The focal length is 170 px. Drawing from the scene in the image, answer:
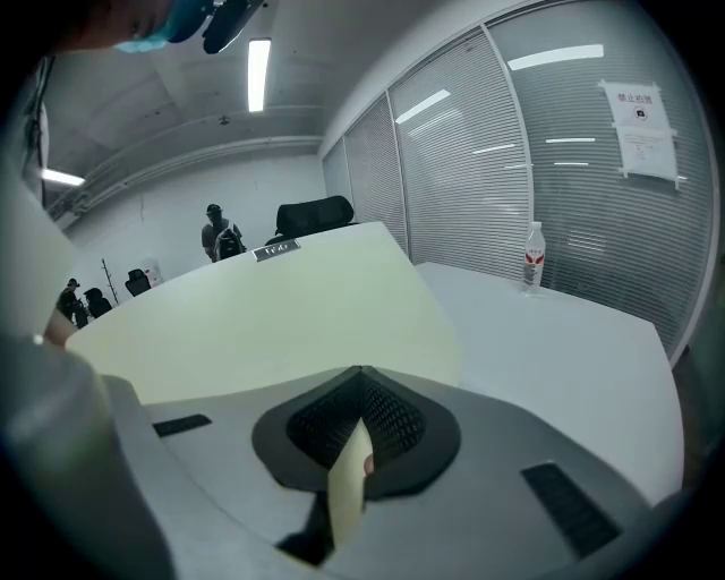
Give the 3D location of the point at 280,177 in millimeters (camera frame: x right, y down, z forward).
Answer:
(-1570, -2060, 2706)

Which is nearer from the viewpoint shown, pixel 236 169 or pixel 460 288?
pixel 460 288

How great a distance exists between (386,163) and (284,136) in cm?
215.5

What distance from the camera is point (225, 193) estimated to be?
2.349m

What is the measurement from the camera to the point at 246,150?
6.909 ft

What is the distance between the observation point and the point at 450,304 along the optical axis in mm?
463

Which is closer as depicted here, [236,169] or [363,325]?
[363,325]

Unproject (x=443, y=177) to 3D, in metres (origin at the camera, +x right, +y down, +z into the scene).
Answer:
(0.587, -0.814, 1.078)

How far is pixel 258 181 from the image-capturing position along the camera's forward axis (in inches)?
100.86

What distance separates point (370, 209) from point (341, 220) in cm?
141.7

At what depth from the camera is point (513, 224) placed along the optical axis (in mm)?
783

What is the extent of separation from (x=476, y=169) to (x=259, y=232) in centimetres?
328.5

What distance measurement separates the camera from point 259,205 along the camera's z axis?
268.4cm

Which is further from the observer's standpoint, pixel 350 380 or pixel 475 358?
pixel 475 358

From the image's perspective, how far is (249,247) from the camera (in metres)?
2.770

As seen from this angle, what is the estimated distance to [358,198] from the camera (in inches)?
85.88

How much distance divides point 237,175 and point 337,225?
3.191 meters
